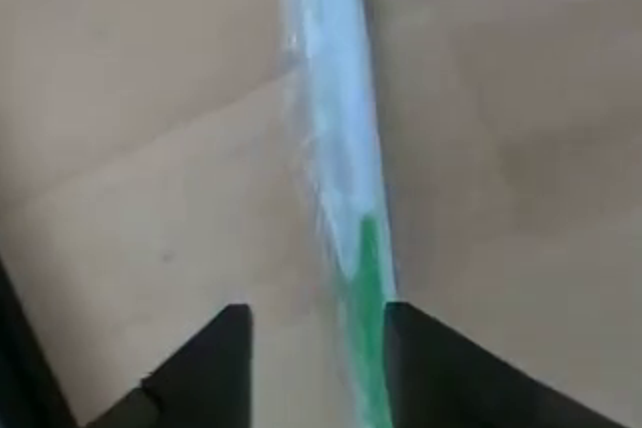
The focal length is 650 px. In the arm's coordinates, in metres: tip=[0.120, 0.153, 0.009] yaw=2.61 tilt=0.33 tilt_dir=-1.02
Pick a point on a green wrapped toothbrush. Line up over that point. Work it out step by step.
Green wrapped toothbrush: at (339, 187)
Where the gripper would land: (335, 287)
Offset right in the picture: about 0.001 m
Offset up in the picture: about 0.020 m
Picture right, in the arm's axes = (cos(yaw), sin(yaw)) = (cos(2.61), sin(2.61)) = (-0.862, 0.507)
Picture up, in the arm's axes = (-sin(yaw), cos(yaw)) = (-0.507, -0.862)
Move = offset right * picture right + offset up * picture up = 0.001 * (-0.862, 0.507) + 0.020 * (-0.507, -0.862) = (-0.011, -0.017) m
Target = tip + move = (0.120, 0.153) + (-0.011, -0.017) = (0.109, 0.136) m
Length of the move = sqrt((-0.011)^2 + (-0.017)^2) = 0.02025 m
Already lined up (within 0.02 m)? 0.02025 >= 0.02, so no
